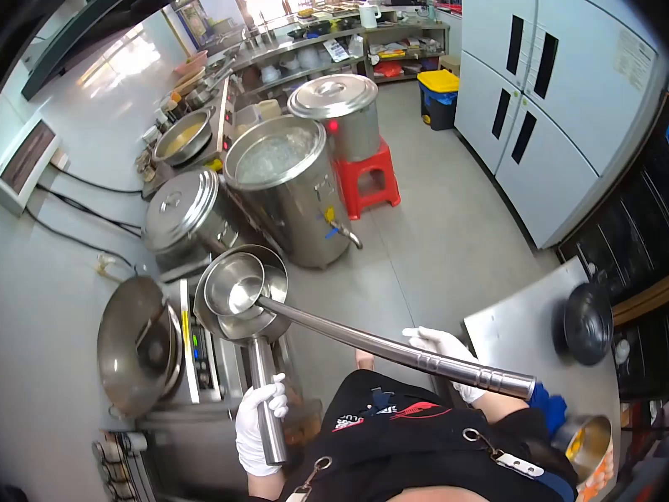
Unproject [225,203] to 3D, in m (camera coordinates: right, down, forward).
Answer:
(-0.441, -0.199, 0.971)

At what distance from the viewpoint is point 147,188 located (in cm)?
111.7

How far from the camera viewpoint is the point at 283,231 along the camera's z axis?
1249 millimetres

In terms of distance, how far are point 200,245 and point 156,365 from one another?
511 mm

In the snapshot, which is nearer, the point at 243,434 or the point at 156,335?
the point at 243,434

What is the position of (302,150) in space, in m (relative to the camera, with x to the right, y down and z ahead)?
(-0.131, -0.425, 1.019)

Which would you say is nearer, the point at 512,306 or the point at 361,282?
the point at 512,306

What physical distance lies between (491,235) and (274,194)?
4.342 feet

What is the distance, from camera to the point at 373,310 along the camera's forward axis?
1420mm

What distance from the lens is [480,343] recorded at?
54.8 cm

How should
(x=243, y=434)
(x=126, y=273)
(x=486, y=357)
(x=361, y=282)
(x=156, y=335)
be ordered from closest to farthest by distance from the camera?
(x=243, y=434) < (x=486, y=357) < (x=156, y=335) < (x=126, y=273) < (x=361, y=282)

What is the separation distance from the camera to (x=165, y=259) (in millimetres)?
878

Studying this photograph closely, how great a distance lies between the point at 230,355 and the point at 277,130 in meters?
0.968

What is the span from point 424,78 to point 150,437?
264.7 centimetres

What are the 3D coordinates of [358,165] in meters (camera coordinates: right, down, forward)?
(0.134, -0.483, 1.398)

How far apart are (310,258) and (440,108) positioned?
60.39 inches

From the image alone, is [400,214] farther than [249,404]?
Yes

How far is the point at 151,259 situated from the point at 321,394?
1.063 meters

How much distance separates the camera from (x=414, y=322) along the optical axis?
1.338 meters

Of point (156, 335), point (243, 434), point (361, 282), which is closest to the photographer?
point (243, 434)

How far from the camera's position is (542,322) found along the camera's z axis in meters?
0.521

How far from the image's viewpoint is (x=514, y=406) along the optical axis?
1.000 feet

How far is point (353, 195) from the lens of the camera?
5.243 feet
